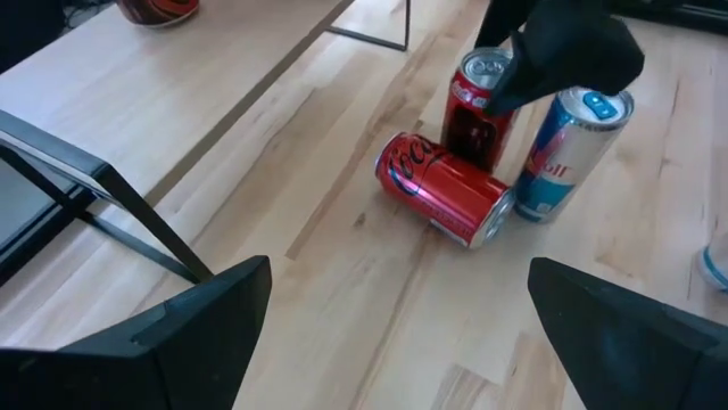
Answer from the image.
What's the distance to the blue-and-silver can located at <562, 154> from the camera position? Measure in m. 0.284 metres
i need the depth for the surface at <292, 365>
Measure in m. 0.303 metres
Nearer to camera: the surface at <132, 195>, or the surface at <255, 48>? the surface at <132, 195>
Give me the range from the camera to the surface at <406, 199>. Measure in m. 0.346 metres
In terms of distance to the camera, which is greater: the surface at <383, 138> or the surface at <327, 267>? the surface at <383, 138>
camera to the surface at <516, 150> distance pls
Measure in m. 0.414 metres
